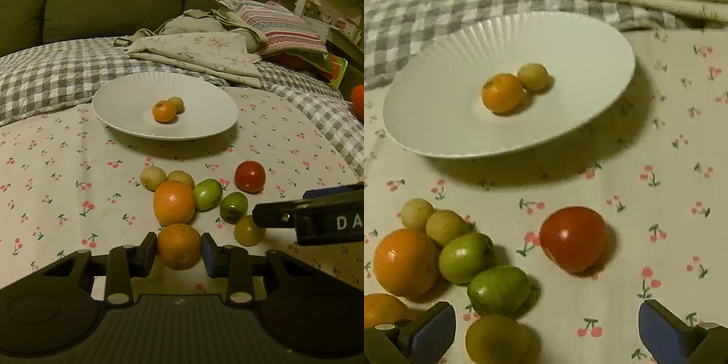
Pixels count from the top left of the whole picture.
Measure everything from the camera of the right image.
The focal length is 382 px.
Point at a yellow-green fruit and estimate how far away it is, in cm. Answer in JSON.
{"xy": [497, 341], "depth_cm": 17.8}
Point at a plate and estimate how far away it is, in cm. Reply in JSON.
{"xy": [446, 78], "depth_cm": 33.2}
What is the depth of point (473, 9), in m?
0.37
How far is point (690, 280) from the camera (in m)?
0.20
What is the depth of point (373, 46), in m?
0.38
